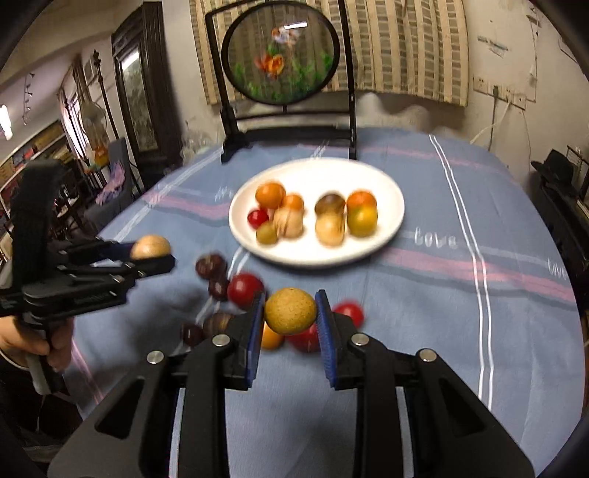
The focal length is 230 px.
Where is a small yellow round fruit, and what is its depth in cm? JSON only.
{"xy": [289, 311], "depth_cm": 10.3}
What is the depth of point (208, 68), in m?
1.011
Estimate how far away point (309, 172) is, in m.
0.406
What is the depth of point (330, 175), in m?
0.394
